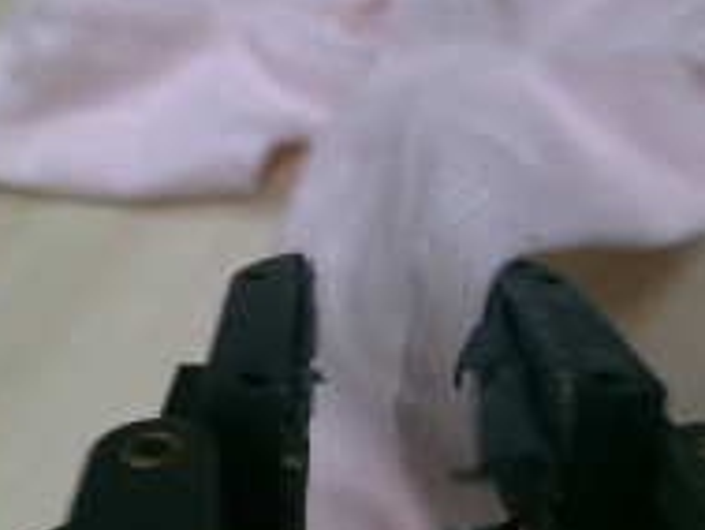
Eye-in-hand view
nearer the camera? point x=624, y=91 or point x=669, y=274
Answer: point x=624, y=91
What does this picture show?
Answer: A blurry close-up shows the two dark jaws of a gripper on either side of a fold of pale pink fabric lying on a light-coloured surface.
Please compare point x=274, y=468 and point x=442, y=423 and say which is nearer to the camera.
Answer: point x=274, y=468
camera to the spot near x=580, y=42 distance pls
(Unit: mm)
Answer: 122mm
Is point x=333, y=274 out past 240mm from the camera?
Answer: no
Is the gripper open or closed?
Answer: The gripper is open.
